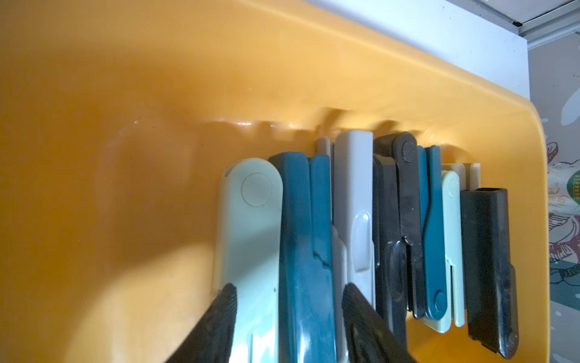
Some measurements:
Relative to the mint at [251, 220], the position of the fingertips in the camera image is lower.
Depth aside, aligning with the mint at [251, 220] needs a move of 1 in left and 1 in up.
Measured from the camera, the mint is 4 in away.
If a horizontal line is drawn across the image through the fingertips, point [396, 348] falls below it.
